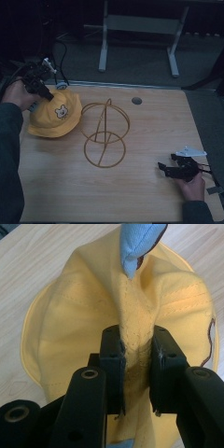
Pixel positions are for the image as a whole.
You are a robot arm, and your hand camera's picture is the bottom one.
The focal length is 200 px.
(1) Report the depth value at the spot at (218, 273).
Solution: 0.281 m
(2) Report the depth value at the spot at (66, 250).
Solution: 0.301 m
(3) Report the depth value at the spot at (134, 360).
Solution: 0.091 m
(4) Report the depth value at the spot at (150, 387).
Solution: 0.092 m
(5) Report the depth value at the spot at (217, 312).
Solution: 0.277 m
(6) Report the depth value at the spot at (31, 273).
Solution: 0.302 m
